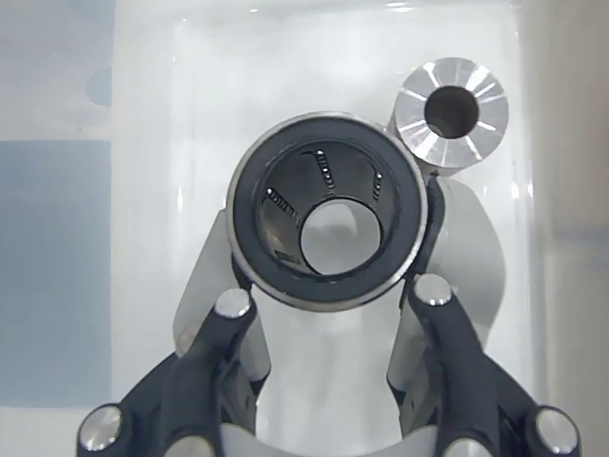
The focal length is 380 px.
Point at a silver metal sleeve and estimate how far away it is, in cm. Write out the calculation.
Position in the image: (485, 111)
Edge pixels: (412, 71), (489, 154)
Span in the image = sqrt((489 - 412)^2 + (154 - 71)^2) = 113 px
True span ≈ 3.8 cm
Distance = focal length * true span / span in the image = 380 * 3.8 / 113 = 12.8 cm
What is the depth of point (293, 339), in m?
0.175
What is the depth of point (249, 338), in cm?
8.5
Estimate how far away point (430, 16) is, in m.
0.177
